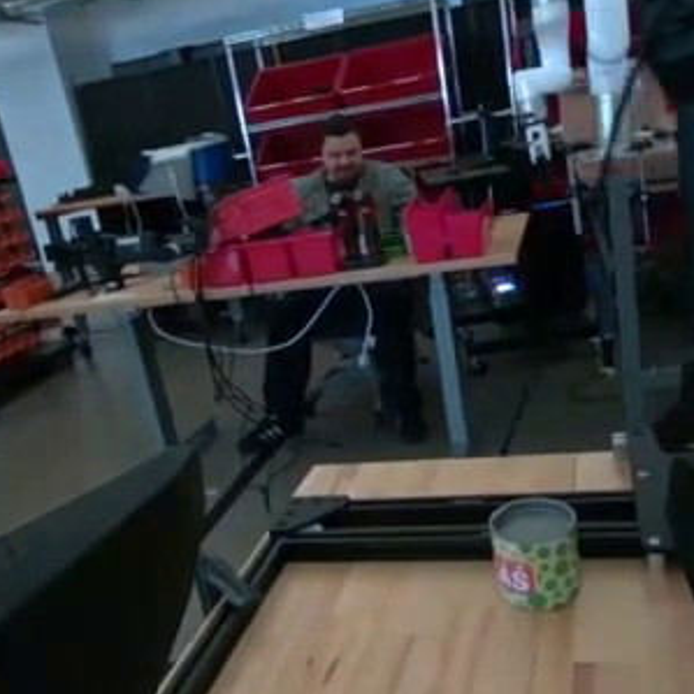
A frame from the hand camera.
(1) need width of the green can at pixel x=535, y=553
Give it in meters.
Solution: 0.061 meters
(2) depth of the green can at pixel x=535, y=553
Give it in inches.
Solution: 20.9 inches
